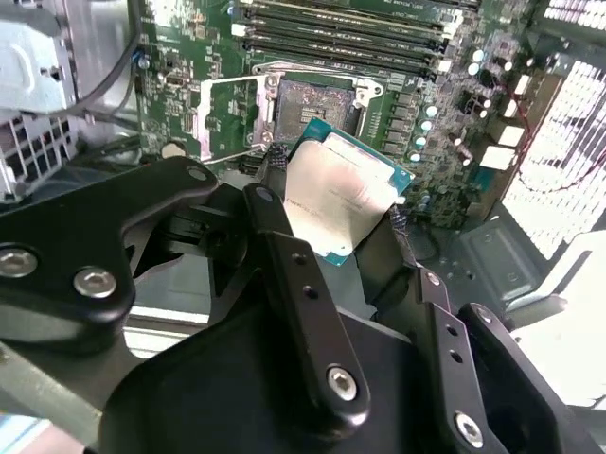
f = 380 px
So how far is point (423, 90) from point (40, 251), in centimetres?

I'd say 29.2 cm.

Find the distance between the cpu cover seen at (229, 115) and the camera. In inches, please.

Looks like 12.1 in.

